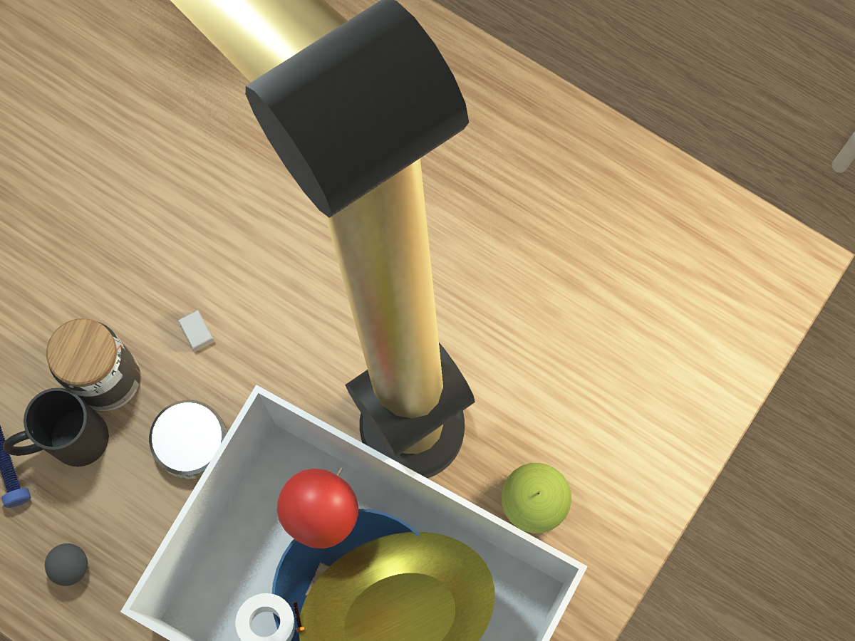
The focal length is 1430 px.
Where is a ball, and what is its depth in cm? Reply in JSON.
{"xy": [66, 564], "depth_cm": 153.3}
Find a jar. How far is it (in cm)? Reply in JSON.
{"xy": [92, 364], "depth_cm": 150.5}
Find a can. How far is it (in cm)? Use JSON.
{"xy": [186, 438], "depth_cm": 157.9}
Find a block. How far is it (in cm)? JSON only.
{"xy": [196, 330], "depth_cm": 162.9}
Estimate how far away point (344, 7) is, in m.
1.757
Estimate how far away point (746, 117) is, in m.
2.615
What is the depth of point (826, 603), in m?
2.383
